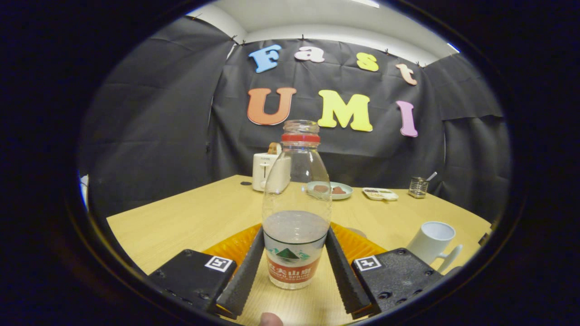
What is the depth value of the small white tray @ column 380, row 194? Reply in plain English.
Looking through the camera, the small white tray @ column 380, row 194 is about 22.1in away.
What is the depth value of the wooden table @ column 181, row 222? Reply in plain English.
Looking through the camera, the wooden table @ column 181, row 222 is about 9.9in away.
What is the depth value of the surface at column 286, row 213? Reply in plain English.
Looking through the camera, the surface at column 286, row 213 is about 4.1in away.
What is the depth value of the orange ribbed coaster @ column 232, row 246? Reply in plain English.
Looking through the camera, the orange ribbed coaster @ column 232, row 246 is about 3.7in away.
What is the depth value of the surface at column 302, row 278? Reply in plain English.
Looking through the camera, the surface at column 302, row 278 is about 4.4in away.
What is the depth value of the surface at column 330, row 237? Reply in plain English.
Looking through the camera, the surface at column 330, row 237 is about 4.5in away.
